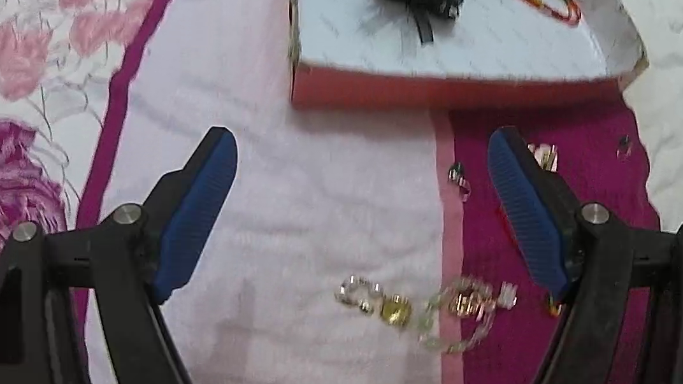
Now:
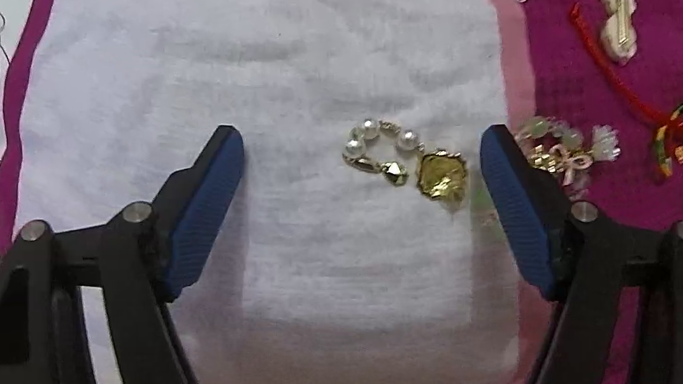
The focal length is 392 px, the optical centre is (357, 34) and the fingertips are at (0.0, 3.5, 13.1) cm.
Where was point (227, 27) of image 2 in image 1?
[261, 208]
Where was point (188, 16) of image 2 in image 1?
[234, 198]
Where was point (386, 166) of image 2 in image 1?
[361, 303]
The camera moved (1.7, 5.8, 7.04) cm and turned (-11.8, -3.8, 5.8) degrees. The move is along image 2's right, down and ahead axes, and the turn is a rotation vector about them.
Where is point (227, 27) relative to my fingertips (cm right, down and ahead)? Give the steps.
In image 1: (261, 208)
Lens distortion: too large to triangulate
Estimated depth: about 13.7 cm
Right of the camera: about -4.7 cm
Down from the camera: about -0.3 cm
Offset = (right, down, depth) - fingertips = (-4.7, -0.3, 13.7) - (0.0, 3.5, 13.1) = (-4.7, -3.8, 0.6) cm
Would the fingertips close on that exact spot? no
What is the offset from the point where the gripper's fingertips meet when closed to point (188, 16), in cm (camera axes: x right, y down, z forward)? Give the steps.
In image 1: (234, 198)
Lens distortion: too large to triangulate
Estimated depth: about 13.8 cm
Right of the camera: about -6.3 cm
Down from the camera: about -0.7 cm
Offset = (right, down, depth) - fingertips = (-6.3, -0.7, 13.8) - (0.0, 3.5, 13.1) = (-6.3, -4.2, 0.7) cm
Would the fingertips close on that exact spot? no
